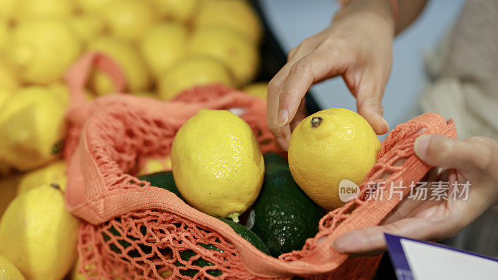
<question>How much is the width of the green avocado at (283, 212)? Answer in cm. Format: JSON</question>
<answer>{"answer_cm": 6.6}</answer>
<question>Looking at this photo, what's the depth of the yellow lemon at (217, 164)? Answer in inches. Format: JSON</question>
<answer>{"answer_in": 15.3}</answer>
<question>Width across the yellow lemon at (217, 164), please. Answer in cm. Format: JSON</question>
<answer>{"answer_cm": 6.6}</answer>
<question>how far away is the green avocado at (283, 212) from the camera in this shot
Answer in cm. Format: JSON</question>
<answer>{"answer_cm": 40.4}</answer>
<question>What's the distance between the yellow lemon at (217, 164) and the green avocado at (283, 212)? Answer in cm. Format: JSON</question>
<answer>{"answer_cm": 6.3}</answer>
